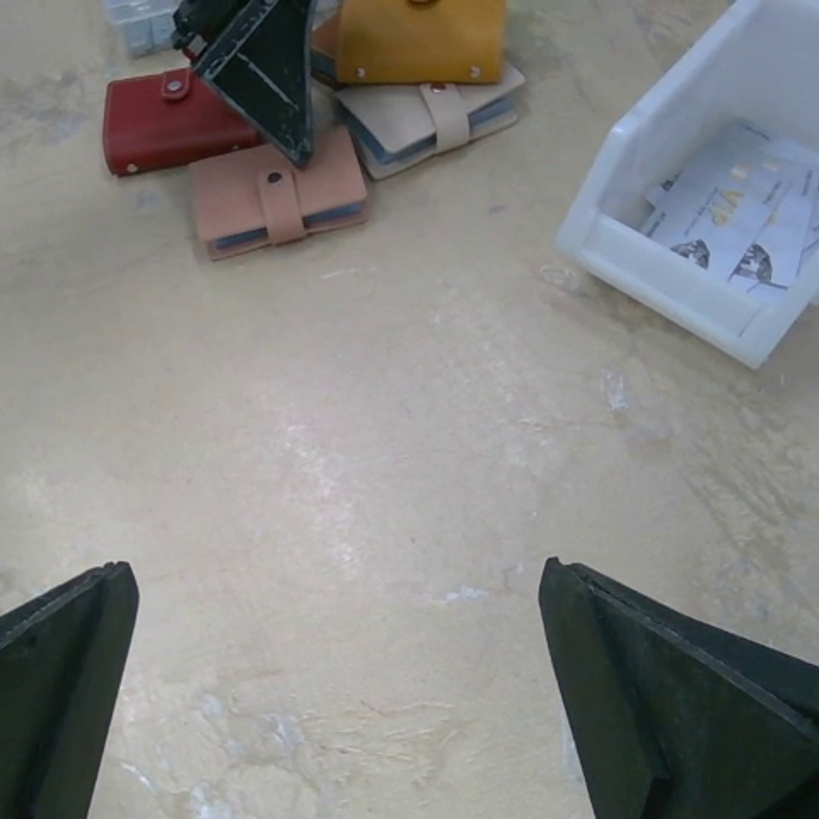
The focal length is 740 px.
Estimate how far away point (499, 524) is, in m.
0.365
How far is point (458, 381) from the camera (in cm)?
40.4
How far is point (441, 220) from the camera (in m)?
0.456
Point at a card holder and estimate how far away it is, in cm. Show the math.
Location: (267, 203)
Opposite edges: (194, 213), (360, 173)
Size in pixels = sqrt((360 - 194)^2 + (213 - 173)^2) = 171 px
Physical size: about 10.4 cm
Distance = focal length * physical size / size in pixels = 740 * 10.4 / 171 = 45.0 cm
